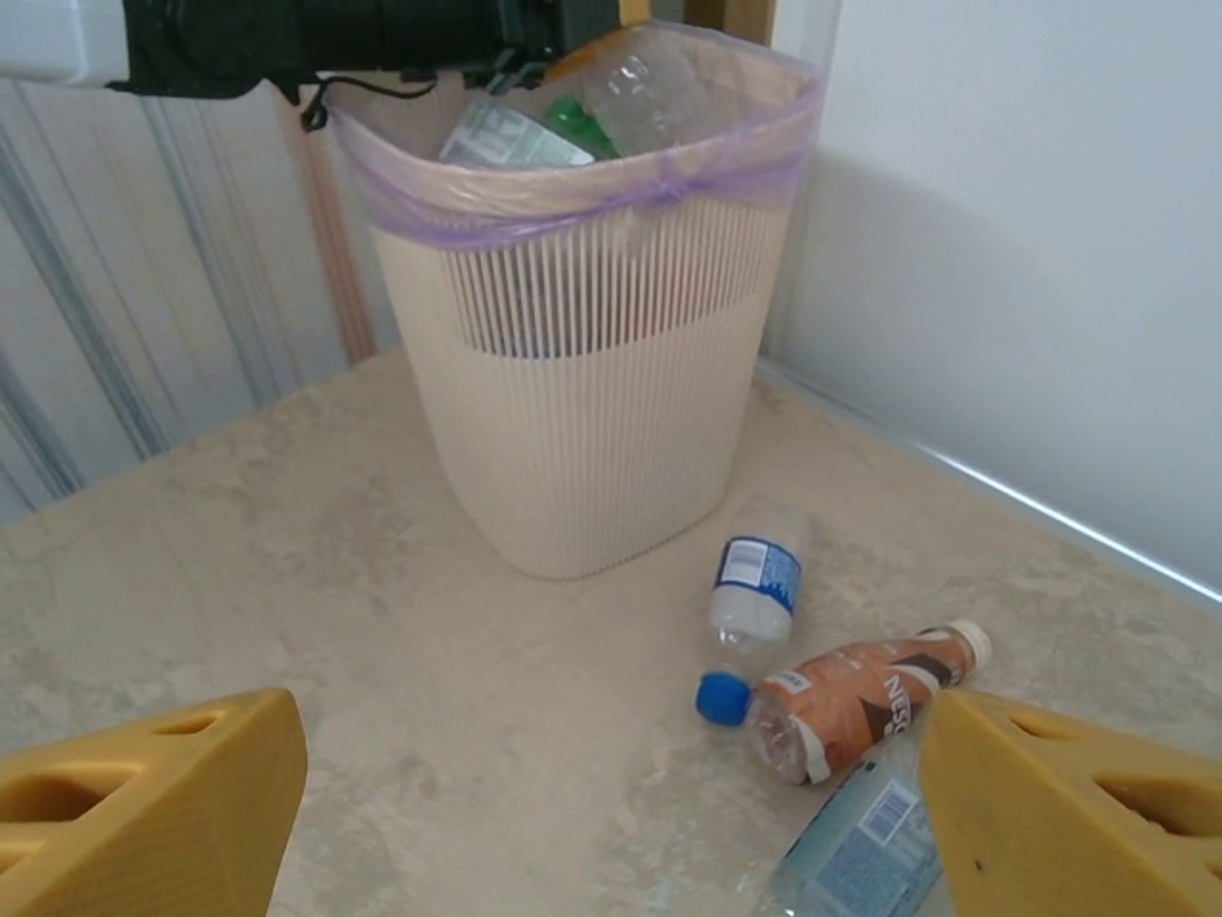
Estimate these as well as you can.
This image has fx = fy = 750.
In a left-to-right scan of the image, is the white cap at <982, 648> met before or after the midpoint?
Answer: after
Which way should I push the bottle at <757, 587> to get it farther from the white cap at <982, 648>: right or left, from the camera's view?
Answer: left
